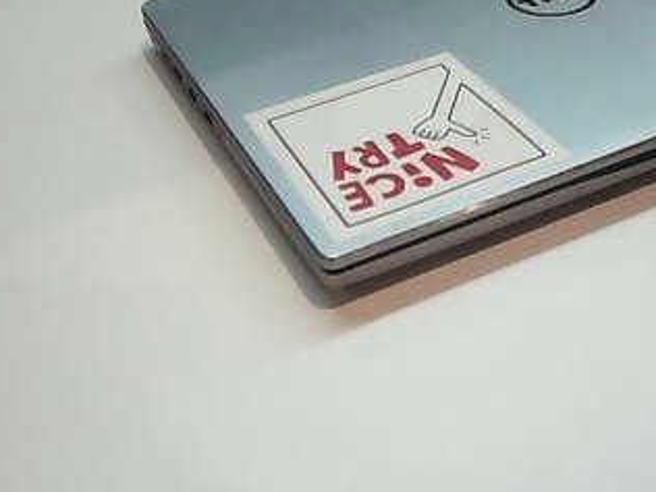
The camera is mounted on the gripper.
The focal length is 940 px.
The distance between the lens and the spot at pixel (584, 490) is 0.242 metres.
The spot at pixel (627, 162) lies at roughly 0.323 metres from the camera.
Between the spot at pixel (71, 30) and the spot at pixel (229, 339), the lens is nearest to the spot at pixel (229, 339).
Subtracting the depth of the spot at pixel (202, 239) from that of the spot at pixel (44, 82) gives 0.109 metres.
The z-distance from the camera to the spot at pixel (640, 59) is 0.365 metres.
The spot at pixel (71, 30) lies at a distance from the spot at pixel (584, 490) of about 0.366 metres.
The estimated distance from the spot at pixel (44, 82) to the spot at pixel (627, 162) is 0.275 metres.
